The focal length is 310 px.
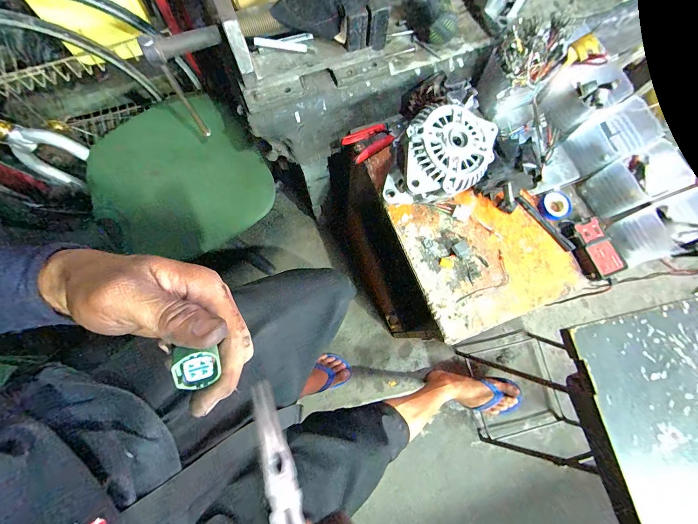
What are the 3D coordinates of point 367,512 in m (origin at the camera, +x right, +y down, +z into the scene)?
(0.056, 0.740, 0.909)

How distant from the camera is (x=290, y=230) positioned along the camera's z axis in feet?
3.56

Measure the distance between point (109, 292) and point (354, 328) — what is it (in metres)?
0.87

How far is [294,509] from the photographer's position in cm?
16.4

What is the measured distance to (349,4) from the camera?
0.47 meters

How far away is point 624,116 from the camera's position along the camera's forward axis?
22.08 inches

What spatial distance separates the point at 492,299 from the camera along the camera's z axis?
21.15 inches

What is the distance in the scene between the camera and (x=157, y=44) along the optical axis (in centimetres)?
45.9

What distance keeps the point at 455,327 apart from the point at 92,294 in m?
0.48

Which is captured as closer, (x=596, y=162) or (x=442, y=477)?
(x=596, y=162)

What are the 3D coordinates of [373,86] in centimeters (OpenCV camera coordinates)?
(4.4, -31.6, 55.3)

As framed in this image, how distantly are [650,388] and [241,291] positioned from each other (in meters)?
0.66

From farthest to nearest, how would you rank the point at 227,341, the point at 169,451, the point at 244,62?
1. the point at 244,62
2. the point at 169,451
3. the point at 227,341

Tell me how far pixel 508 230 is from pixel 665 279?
3.156 feet

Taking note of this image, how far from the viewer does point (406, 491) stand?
3.030 ft

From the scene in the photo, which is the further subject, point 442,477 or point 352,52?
point 442,477

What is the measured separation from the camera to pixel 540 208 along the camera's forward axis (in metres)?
0.58

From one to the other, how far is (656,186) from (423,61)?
470 mm

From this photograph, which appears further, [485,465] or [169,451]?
[485,465]

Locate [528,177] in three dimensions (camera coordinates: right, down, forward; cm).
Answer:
(29.6, -14.0, 50.8)

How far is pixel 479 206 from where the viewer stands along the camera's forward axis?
1.922ft

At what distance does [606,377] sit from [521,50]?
557 mm

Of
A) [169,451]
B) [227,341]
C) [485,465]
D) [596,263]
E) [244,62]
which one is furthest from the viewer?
[485,465]
